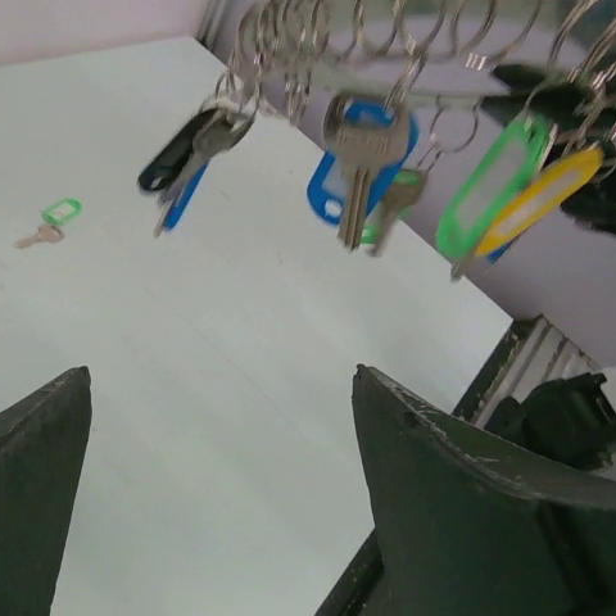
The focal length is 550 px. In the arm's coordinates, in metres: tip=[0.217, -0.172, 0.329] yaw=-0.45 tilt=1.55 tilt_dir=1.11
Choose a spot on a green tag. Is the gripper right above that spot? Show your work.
Green tag: pixel (512, 161)
Going straight down, the gripper lands at: (67, 606)
Offset right in the image ≈ 0.094 m
Offset up in the image ≈ 0.085 m
Image right, in the arm's axes = (cos(yaw), sin(yaw)) = (cos(-0.45), sin(-0.45)) = (0.900, -0.435)
Image up, in the arm's axes = (-sin(yaw), cos(yaw)) = (0.435, 0.900)
Move = offset right × image right + offset up × image up = 0.094 × (0.900, -0.435) + 0.085 × (0.435, 0.900) = (0.122, 0.036) m
Goal = tip + move = (0.217, -0.172) + (0.122, 0.036) = (0.339, -0.136) m
Distance to move = √(0.122² + 0.036²) = 0.127 m
Lined up (within 0.02 m)? 0.127 ≥ 0.02, so no
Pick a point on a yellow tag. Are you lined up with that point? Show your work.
Yellow tag: pixel (565, 176)
Going straight down, the gripper lands at: (67, 606)
Offset right in the image ≈ 0.106 m
Offset up in the image ≈ 0.073 m
Image right, in the arm's axes = (cos(yaw), sin(yaw)) = (cos(-0.45), sin(-0.45)) = (0.900, -0.435)
Image up, in the arm's axes = (-sin(yaw), cos(yaw)) = (0.435, 0.900)
Move = offset right × image right + offset up × image up = 0.106 × (0.900, -0.435) + 0.073 × (0.435, 0.900) = (0.127, 0.020) m
Goal = tip + move = (0.217, -0.172) + (0.127, 0.020) = (0.344, -0.152) m
Distance to move = √(0.127² + 0.020²) = 0.129 m
Lined up (within 0.02 m)? 0.129 ≥ 0.02, so no
